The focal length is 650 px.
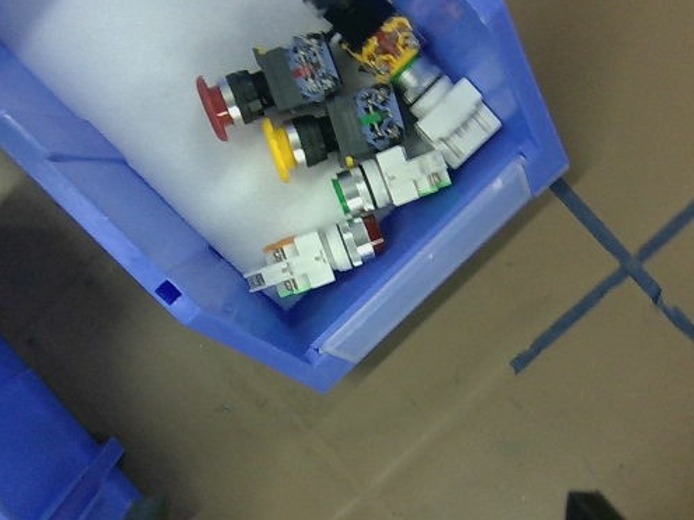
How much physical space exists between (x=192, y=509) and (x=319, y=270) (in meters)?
0.21

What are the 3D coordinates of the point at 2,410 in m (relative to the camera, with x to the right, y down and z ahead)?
(-0.201, 0.088, 0.367)

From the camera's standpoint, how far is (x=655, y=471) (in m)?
0.46

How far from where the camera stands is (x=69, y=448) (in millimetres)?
400

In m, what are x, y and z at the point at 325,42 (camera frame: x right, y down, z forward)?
(-0.012, -0.119, 0.358)

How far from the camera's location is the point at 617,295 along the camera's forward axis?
1.436 ft

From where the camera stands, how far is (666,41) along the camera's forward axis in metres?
0.41

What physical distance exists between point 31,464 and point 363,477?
0.707ft

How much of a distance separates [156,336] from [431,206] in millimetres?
205

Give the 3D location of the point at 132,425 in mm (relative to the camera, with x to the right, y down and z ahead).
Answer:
(-149, 115, 440)

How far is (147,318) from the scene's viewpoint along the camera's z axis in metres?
0.43

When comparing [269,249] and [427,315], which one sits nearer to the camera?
[269,249]

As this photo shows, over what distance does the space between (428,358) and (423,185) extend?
0.13 metres

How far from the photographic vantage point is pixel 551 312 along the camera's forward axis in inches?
17.25

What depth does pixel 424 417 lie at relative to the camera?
1.464ft

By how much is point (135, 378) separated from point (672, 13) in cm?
41.9

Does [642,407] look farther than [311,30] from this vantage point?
Yes

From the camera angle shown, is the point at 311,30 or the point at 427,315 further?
the point at 427,315

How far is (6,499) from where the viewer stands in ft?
1.03

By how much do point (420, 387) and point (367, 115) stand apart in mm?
191

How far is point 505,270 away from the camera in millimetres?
433

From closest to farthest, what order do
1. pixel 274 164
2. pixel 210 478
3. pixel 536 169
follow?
pixel 536 169, pixel 274 164, pixel 210 478

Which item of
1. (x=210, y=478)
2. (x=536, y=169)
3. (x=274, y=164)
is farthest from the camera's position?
(x=210, y=478)
